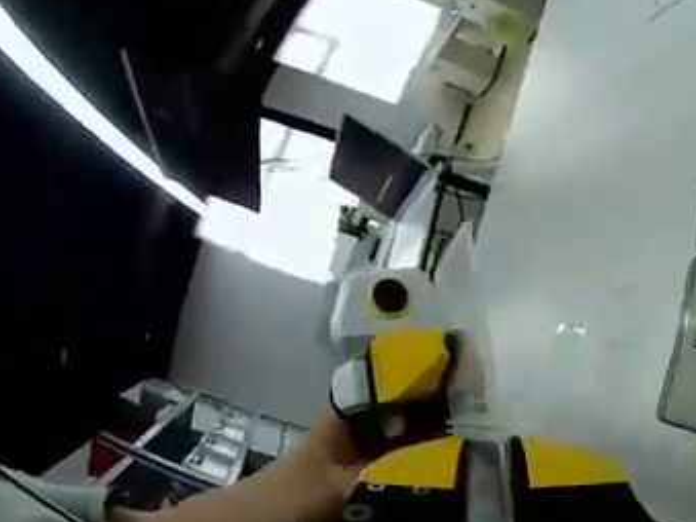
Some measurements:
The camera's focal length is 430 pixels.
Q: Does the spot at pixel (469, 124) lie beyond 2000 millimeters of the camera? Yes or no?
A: Yes.
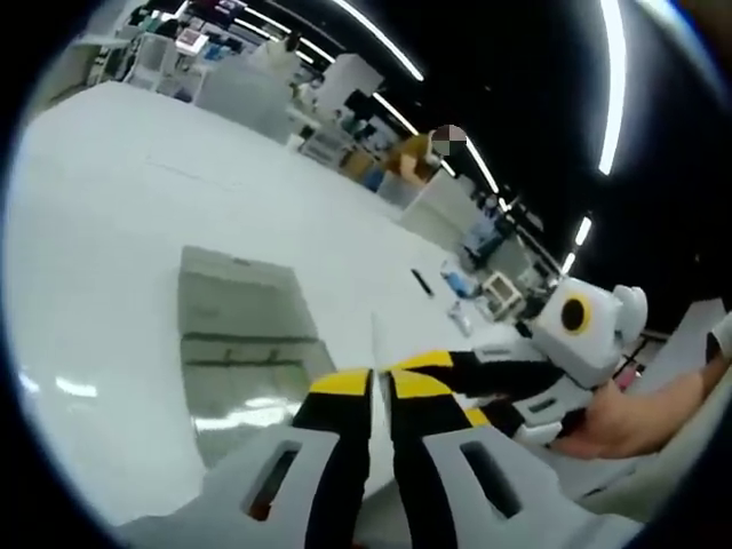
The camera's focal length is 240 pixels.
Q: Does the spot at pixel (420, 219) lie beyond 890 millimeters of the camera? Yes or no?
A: Yes.
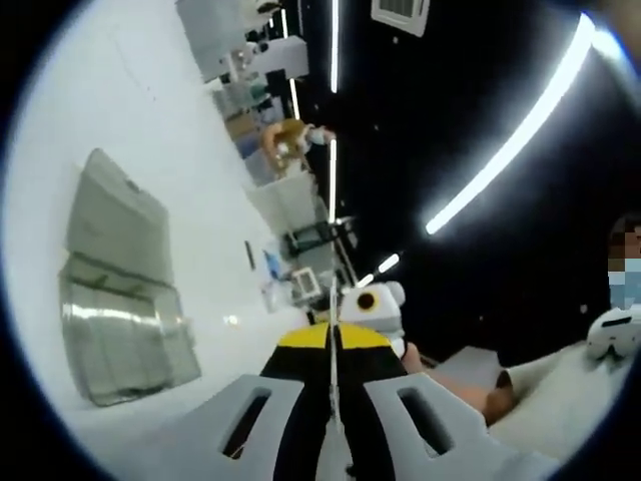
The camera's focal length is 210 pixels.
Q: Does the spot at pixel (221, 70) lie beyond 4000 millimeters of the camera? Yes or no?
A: No.
